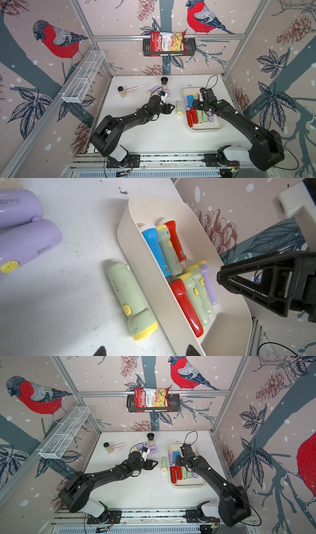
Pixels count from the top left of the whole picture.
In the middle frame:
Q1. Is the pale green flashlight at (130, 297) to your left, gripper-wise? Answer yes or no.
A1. yes

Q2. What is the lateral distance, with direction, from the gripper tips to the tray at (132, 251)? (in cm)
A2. left: 2.5 centimeters

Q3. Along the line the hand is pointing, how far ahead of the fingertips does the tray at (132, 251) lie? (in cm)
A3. 17.2 centimeters

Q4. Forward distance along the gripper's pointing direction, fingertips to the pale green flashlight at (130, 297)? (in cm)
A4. 10.5 centimeters

